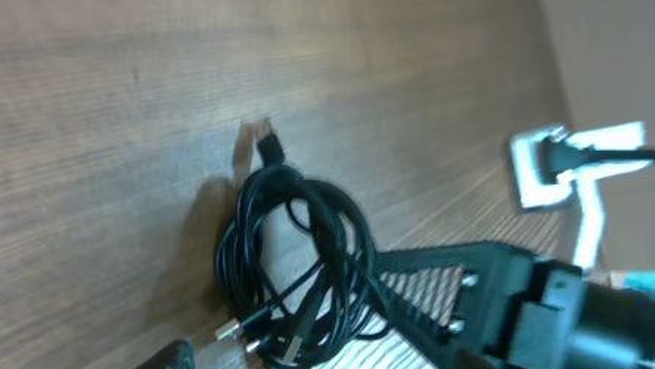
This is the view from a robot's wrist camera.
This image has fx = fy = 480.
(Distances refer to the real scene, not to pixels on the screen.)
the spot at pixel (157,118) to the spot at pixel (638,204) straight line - 29.2 inches.
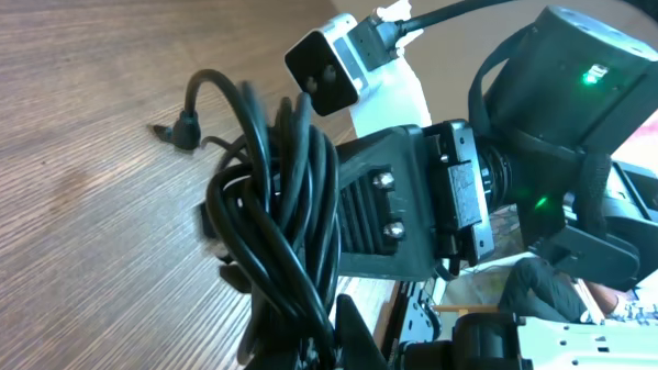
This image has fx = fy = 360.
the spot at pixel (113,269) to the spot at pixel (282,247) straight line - 9.7 inches.
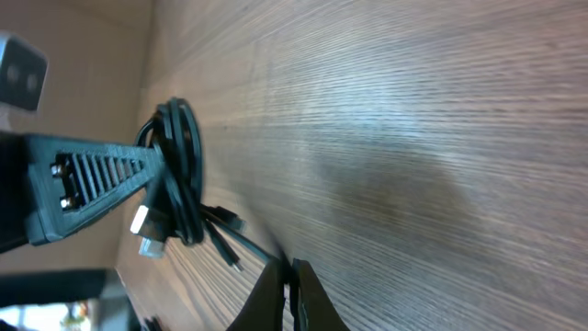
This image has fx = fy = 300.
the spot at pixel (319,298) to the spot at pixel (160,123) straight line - 7.1 inches.
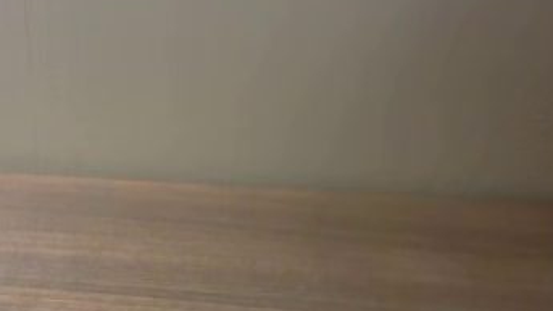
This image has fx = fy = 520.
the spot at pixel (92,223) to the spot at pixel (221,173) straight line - 7.3 inches.
